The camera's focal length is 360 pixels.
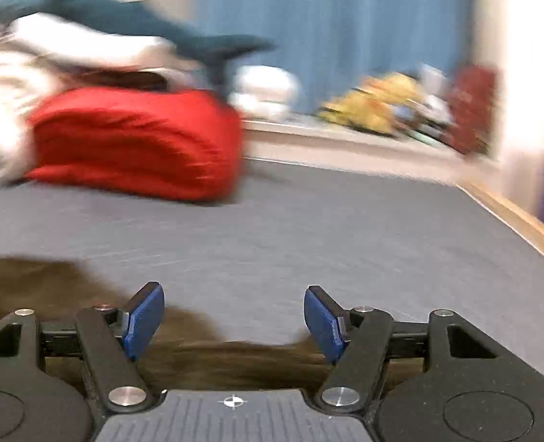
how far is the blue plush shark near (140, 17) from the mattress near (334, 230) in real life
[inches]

34.7 inches

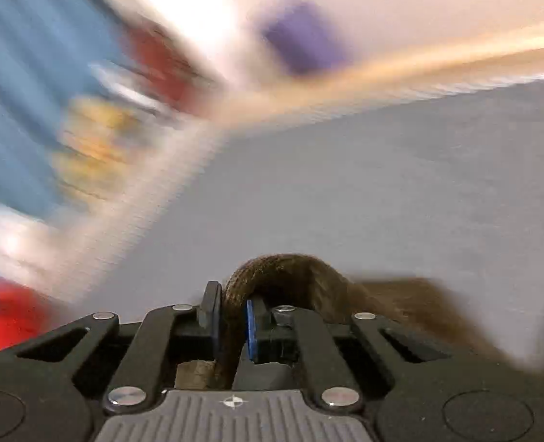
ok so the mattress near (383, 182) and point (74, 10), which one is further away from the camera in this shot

point (74, 10)

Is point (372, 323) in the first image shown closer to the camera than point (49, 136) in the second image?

yes

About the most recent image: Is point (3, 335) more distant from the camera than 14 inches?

yes

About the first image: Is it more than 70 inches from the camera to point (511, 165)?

no

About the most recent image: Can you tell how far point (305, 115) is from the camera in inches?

34.5 inches

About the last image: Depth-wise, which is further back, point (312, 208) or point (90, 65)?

point (90, 65)

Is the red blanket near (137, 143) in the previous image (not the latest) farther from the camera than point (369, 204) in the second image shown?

yes

